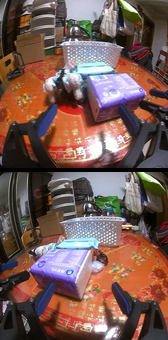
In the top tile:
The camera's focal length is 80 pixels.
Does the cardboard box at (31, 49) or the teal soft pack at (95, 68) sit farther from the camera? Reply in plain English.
I think the cardboard box.
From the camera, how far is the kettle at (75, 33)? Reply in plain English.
The camera is 47.6 centimetres from the kettle at (75, 33).
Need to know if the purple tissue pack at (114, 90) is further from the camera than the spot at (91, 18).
No.
